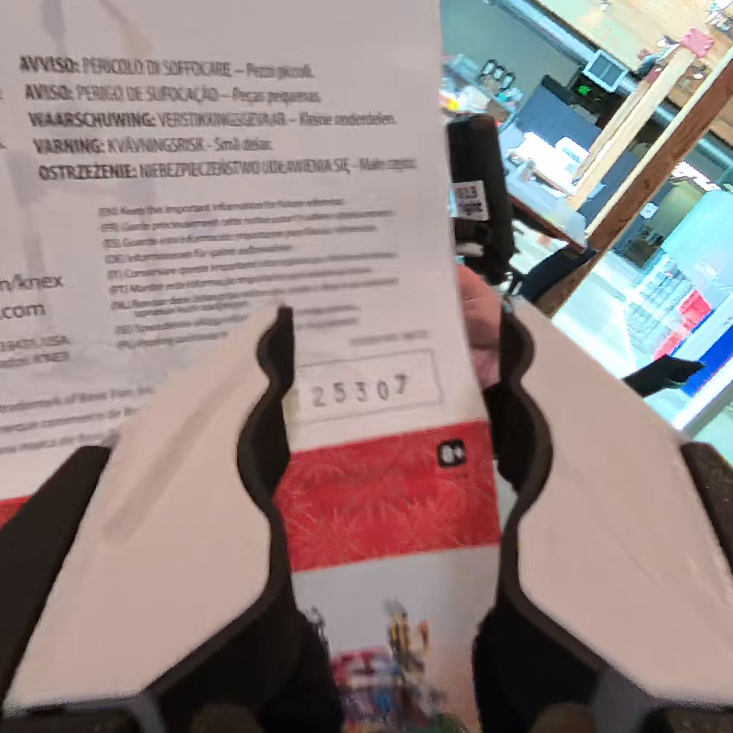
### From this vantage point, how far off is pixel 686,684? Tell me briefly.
Close to 6.0 centimetres.

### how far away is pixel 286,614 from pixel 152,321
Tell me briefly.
Straight line: 8.7 centimetres.

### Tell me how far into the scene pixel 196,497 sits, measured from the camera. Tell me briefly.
Around 8.5 centimetres.

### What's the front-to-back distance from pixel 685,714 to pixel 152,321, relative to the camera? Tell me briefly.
Looks like 8.6 centimetres.

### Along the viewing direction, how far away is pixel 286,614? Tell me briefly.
The camera is 7.6 centimetres from pixel 286,614.

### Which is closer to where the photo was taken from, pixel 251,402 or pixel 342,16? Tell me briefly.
I'd say pixel 251,402.

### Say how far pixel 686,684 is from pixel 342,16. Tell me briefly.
~14.8 centimetres

